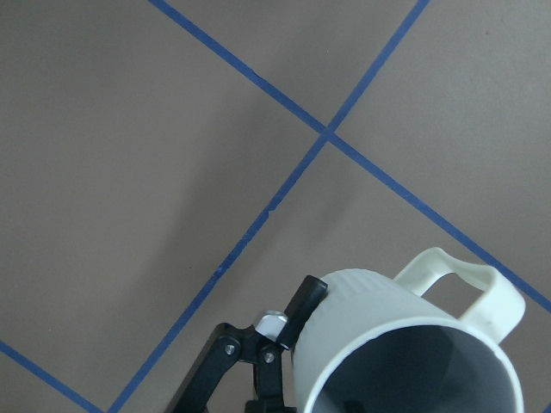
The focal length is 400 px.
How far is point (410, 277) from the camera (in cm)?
25.0
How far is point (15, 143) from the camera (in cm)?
41.7
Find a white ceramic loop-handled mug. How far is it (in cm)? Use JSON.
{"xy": [381, 320], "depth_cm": 16.6}
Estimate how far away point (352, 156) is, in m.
0.43
